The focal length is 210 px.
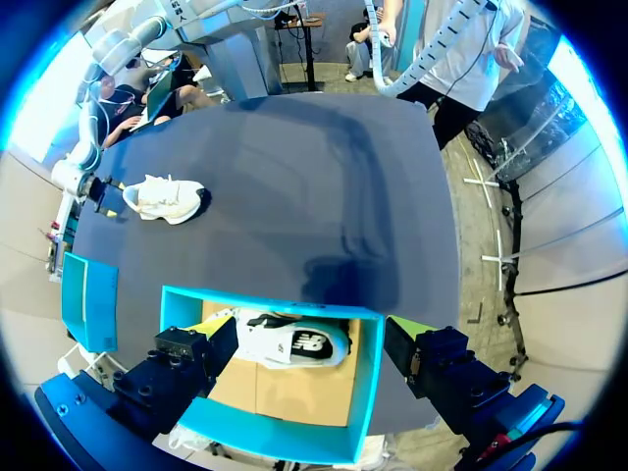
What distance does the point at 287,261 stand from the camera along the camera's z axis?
1.431 feet

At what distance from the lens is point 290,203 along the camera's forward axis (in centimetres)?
47.0

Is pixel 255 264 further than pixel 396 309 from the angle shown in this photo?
Yes

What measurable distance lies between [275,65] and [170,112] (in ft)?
3.03

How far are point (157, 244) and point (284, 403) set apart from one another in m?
0.53

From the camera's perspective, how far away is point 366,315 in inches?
10.49

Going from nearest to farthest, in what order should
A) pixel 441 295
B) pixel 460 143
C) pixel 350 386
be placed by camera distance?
pixel 350 386 → pixel 441 295 → pixel 460 143

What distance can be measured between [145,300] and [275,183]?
19.76 inches

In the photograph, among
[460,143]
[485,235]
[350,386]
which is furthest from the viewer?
[460,143]

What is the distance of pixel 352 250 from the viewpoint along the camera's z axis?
431 millimetres

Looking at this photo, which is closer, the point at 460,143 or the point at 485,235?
the point at 485,235

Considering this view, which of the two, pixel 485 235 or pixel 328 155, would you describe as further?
pixel 485 235

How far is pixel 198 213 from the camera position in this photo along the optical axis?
1.594 feet

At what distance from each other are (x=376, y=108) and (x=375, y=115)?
38mm

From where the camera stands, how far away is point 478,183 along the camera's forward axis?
1.23 meters

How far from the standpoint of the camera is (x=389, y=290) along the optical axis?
40.4 centimetres

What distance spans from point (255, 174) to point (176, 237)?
277mm

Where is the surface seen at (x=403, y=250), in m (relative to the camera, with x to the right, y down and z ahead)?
(0.200, 0.023, 0.423)

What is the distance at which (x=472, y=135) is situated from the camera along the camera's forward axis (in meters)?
1.30

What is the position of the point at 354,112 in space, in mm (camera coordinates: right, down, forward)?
(128, -387, 535)

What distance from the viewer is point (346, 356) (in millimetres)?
373

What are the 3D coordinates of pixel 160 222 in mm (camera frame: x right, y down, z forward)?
(-449, -53, 494)

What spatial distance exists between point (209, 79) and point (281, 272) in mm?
1901
